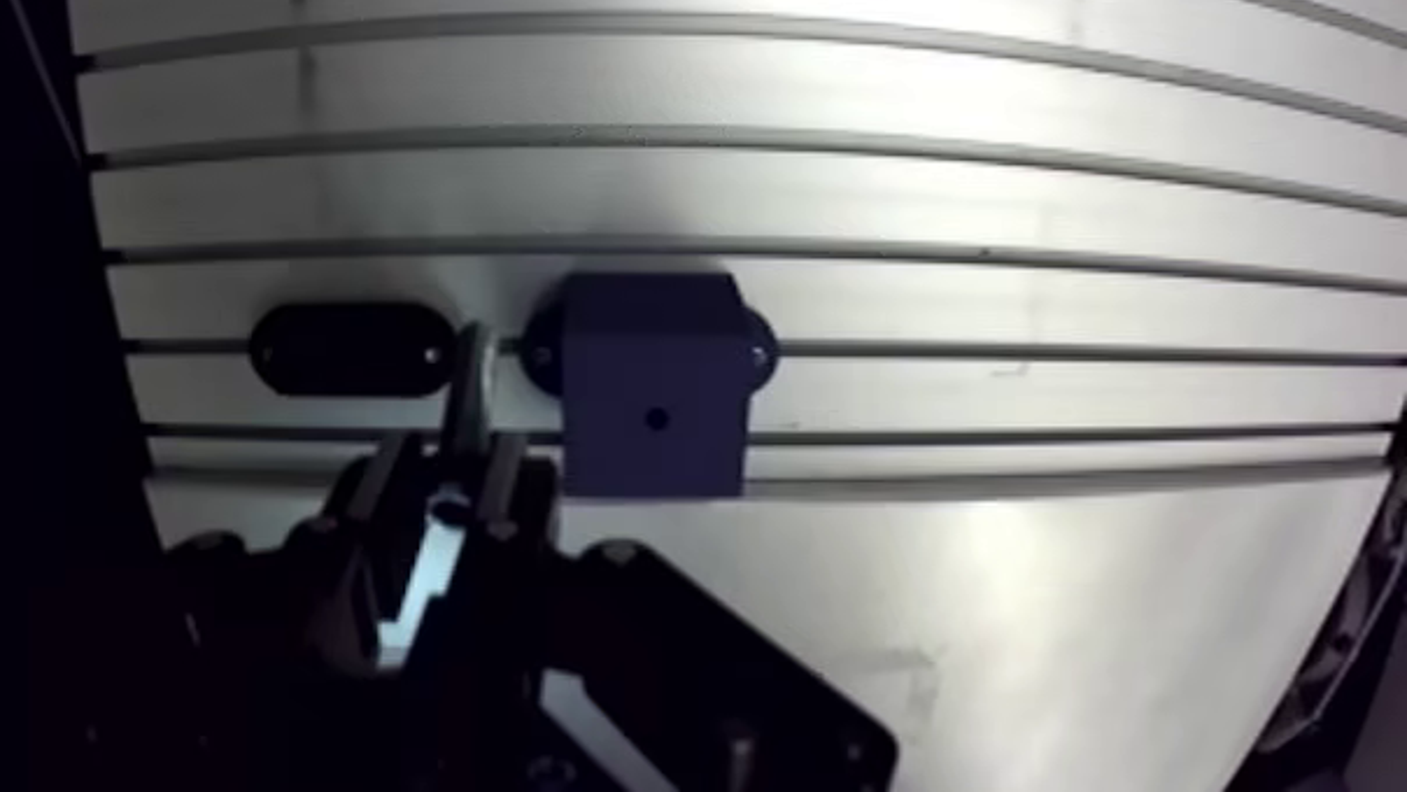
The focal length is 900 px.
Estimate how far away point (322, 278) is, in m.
0.403
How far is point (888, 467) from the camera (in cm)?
44.9
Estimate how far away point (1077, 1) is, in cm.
33.9
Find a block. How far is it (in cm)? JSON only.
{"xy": [653, 383], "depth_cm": 34.8}
